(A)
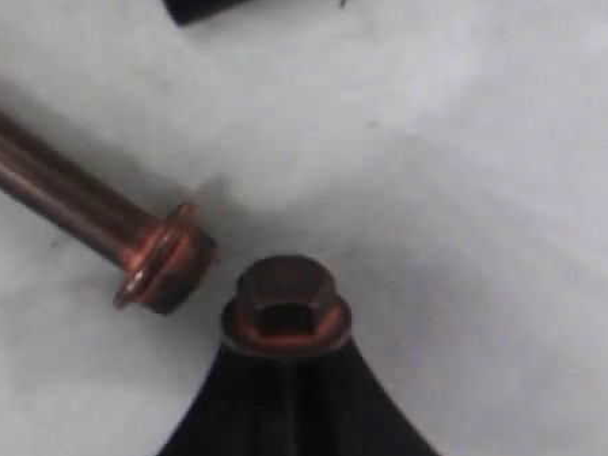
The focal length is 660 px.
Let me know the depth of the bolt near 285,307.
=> 9.7 cm, roughly.
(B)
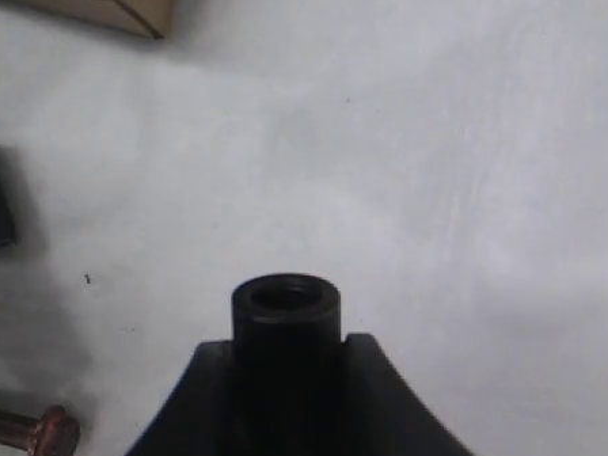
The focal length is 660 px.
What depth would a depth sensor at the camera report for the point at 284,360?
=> About 10.2 cm from the camera.
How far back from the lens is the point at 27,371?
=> It's roughly 22.1 cm from the lens.
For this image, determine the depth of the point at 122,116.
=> The point at 122,116 sits about 21.1 cm away.
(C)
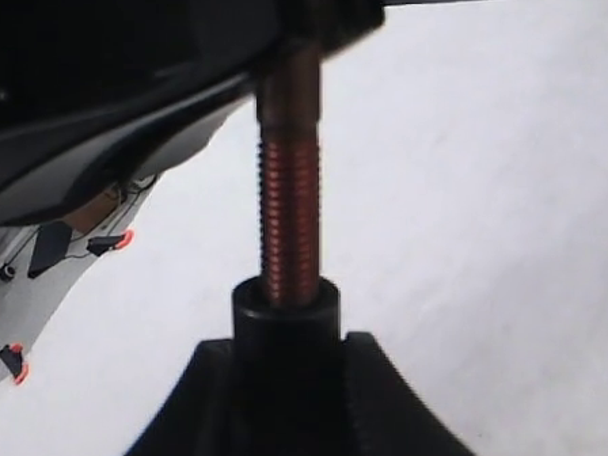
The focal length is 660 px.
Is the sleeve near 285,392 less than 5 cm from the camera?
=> no
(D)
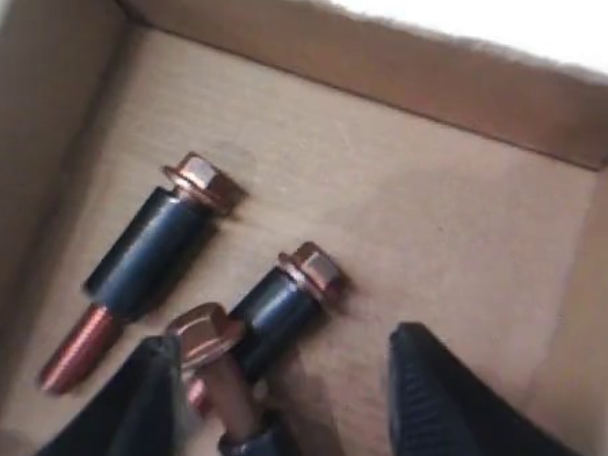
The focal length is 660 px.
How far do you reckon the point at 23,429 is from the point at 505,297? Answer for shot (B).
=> Close to 15.8 cm.
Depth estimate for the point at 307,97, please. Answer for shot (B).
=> Its depth is about 21.1 cm.
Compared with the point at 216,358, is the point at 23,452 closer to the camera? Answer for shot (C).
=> no
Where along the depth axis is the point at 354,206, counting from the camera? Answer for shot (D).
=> It's about 18.2 cm away.
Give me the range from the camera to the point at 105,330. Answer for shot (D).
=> About 17.4 cm from the camera.
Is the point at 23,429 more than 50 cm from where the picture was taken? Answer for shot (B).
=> no
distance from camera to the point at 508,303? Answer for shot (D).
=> Around 17.7 cm.
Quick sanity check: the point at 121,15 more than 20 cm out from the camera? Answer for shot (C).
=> no
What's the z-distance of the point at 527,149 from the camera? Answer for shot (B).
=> 21.4 cm.
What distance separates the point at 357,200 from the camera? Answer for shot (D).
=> Roughly 18.2 cm.
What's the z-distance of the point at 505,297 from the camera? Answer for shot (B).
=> The depth is 22.0 cm.
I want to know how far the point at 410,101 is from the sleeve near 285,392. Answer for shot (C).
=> It comes to 44.5 cm.
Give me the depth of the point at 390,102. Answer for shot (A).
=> 12.4 cm.
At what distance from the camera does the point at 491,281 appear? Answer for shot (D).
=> Around 17.8 cm.
